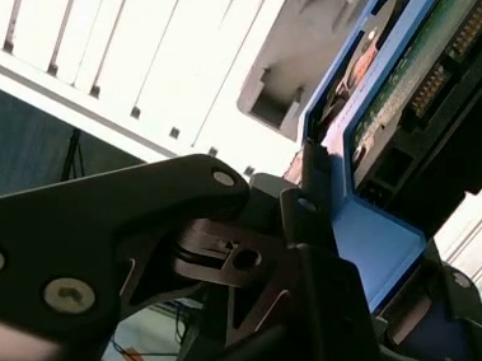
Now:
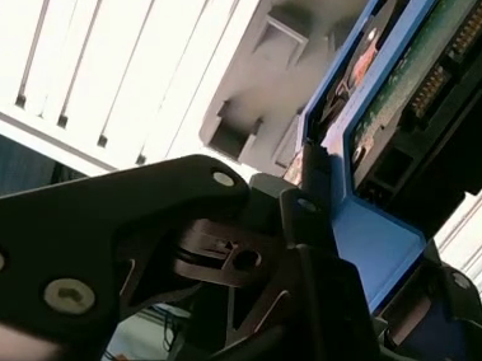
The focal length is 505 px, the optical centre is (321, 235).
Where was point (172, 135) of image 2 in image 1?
[208, 105]
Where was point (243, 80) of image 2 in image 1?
[286, 46]
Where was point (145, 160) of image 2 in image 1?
[178, 134]
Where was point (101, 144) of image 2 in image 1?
[134, 115]
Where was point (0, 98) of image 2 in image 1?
[32, 66]
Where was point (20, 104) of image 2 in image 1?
[52, 73]
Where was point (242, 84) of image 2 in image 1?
[284, 50]
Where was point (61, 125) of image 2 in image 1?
[94, 95]
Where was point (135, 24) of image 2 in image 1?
out of view
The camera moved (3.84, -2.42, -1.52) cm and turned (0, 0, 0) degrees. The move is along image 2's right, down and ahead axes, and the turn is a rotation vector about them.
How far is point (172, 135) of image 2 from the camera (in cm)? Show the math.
In image 1: (208, 105)
Lens distortion: small
With the camera's turn undone = (208, 105) rotated by (0, 0, 0) degrees = (208, 105)
Disparity in x = 208 − 172 = 36 px
Pixels from centre = 208 − 321 = -113 px
Depth = (focal length × move right − pixels from centre × move ahead) ÷ disparity = (505 × 3.84 − (-113) × (-1.52)) ÷ 36 = (1939.2 − 171.76) ÷ 36 = 1767.44 ÷ 36 = 49.1 cm
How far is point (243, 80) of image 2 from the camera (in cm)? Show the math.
In image 1: (286, 46)
Lens distortion: small
With the camera's turn undone = (286, 46) rotated by (0, 0, 0) degrees = (286, 46)
Disparity in x = 286 − 243 = 43 px
Pixels from centre = 286 − 321 = -35 px
Depth = (focal length × move right − pixels from centre × move ahead) ÷ disparity = (505 × 3.84 − (-35) × (-1.52)) ÷ 43 = (1939.2 − 53.2) ÷ 43 = 1886 ÷ 43 = 43.9 cm
